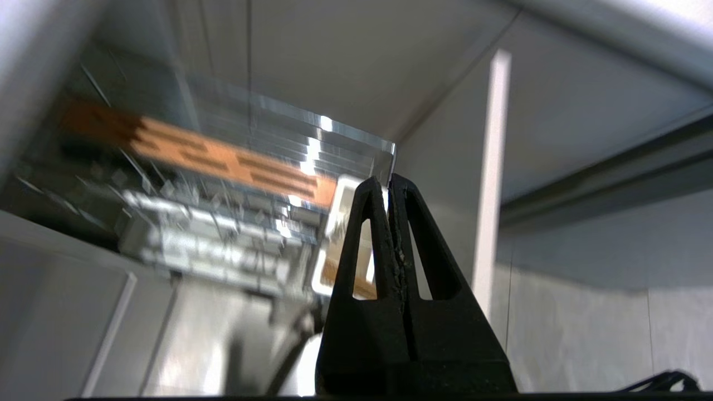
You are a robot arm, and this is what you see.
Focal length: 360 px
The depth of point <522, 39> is 46 cm.
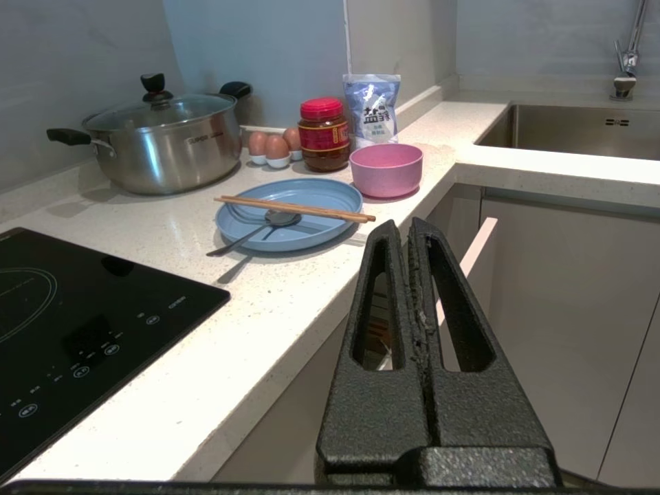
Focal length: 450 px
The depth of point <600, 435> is 94 cm.
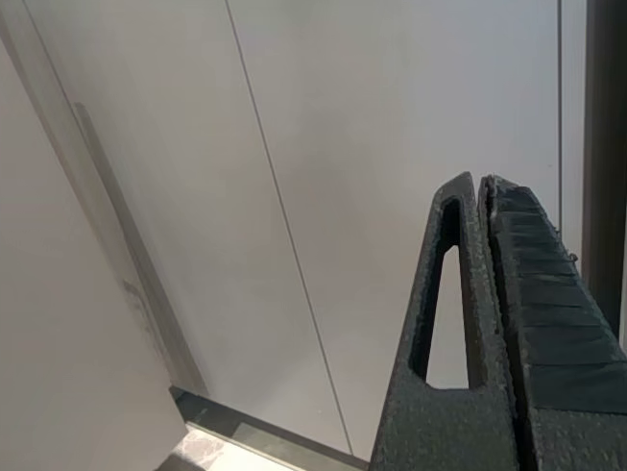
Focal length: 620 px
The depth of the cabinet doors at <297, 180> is 65 cm.
